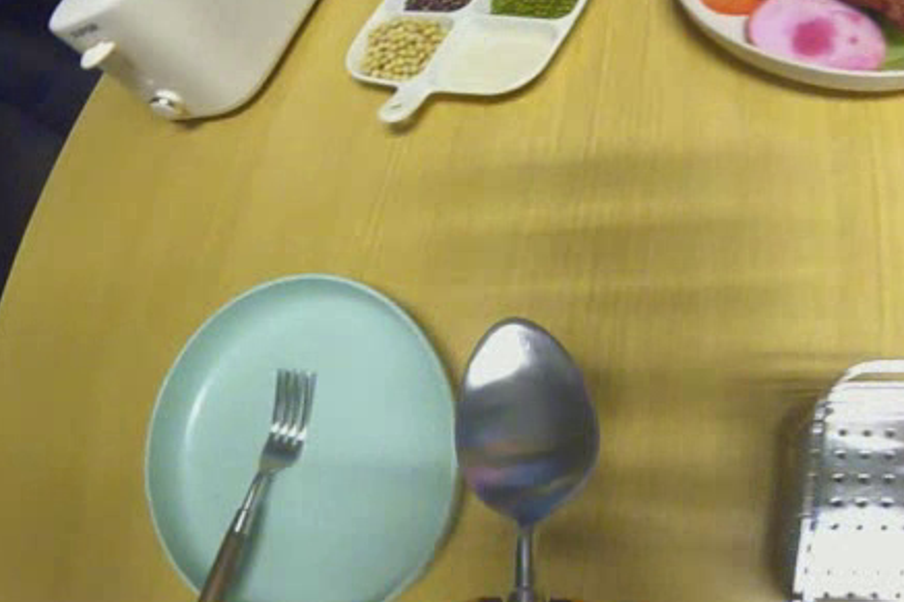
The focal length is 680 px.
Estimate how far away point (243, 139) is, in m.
0.46
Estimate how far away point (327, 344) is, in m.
0.36
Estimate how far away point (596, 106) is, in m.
0.37
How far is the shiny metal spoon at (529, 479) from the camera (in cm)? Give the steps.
Real size ≈ 3.0 cm
Edge pixels: (474, 493), (592, 464)
Size in the image = √((592 - 474)² + (493 - 464)²) = 122 px
Depth = focal length × real size / size in the image = 680 × 3.0 / 122 = 16.7 cm
